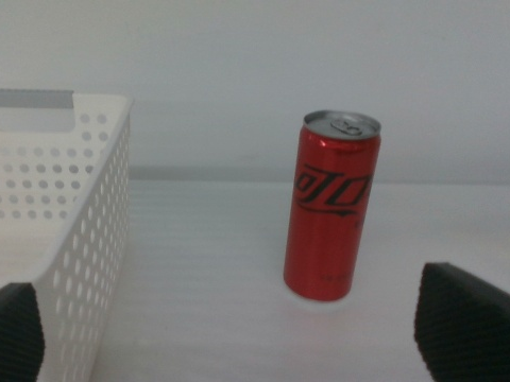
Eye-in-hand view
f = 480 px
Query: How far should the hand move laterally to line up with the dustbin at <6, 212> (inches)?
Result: 7.6 inches left
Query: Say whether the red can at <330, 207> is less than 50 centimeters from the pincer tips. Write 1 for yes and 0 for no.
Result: 1
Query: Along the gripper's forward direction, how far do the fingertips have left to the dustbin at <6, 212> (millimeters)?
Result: 319 millimeters
